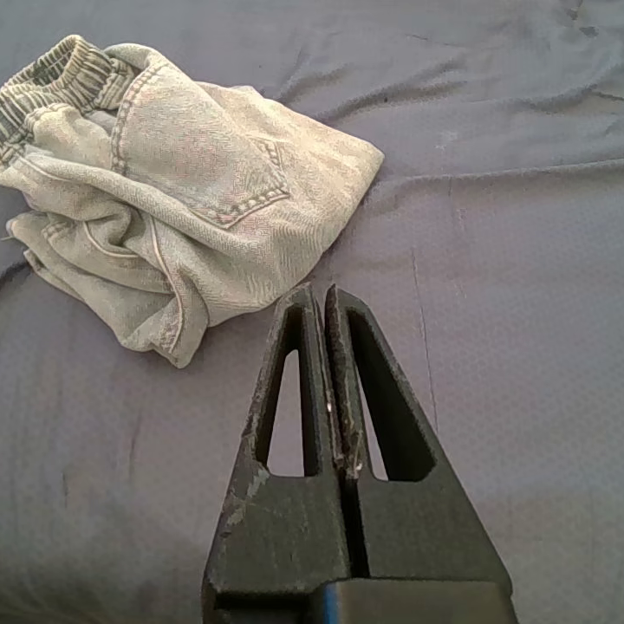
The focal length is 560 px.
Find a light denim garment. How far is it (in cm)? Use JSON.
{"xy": [193, 187], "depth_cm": 41.7}
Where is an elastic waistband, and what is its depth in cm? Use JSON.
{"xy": [82, 79], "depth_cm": 49.3}
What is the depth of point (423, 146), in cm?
56.1
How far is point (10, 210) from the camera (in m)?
0.51
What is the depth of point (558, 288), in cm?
46.3
